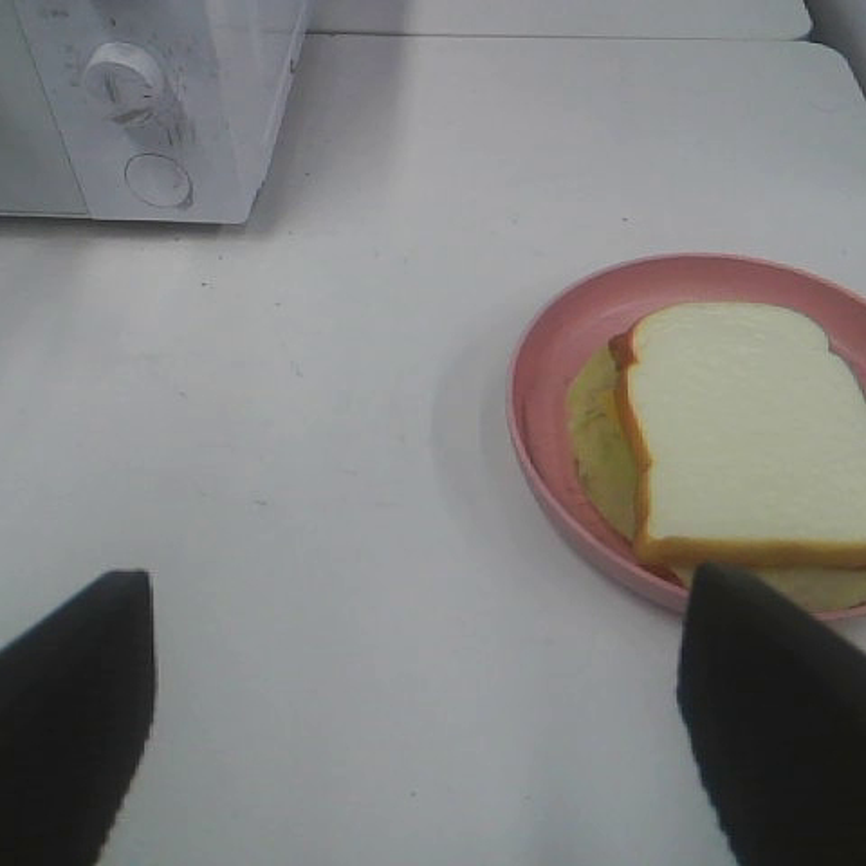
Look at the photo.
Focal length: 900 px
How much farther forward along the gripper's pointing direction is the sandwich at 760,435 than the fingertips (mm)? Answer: About 240 millimeters
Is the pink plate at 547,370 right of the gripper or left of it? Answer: Right
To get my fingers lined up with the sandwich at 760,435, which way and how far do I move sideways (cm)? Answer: Right 14.7 centimeters
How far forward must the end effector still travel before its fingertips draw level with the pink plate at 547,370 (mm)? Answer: About 322 millimeters
